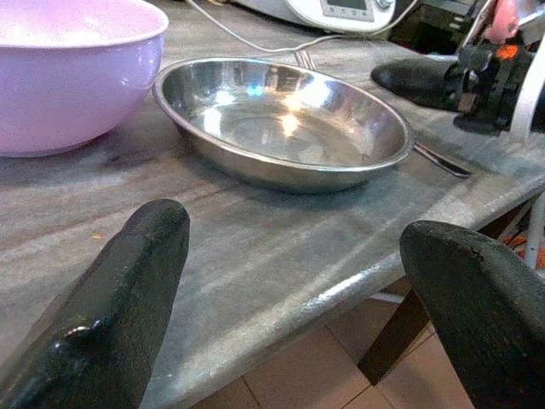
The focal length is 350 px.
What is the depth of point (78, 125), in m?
0.150
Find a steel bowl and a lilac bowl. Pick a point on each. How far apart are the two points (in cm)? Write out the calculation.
Steel bowl: pixel (283, 127), depth ≈ 24.4 cm
Lilac bowl: pixel (80, 60), depth ≈ 12.6 cm
Gap in the image plane ≈ 7.7 cm
Depth gap = 24.4 - 12.6 = 11.8 cm
Distance = √(gap in the image plane² + depth gap²) = √(7.7² + 11.8²) = 14.1 cm
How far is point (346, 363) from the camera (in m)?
0.895
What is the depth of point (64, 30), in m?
0.202
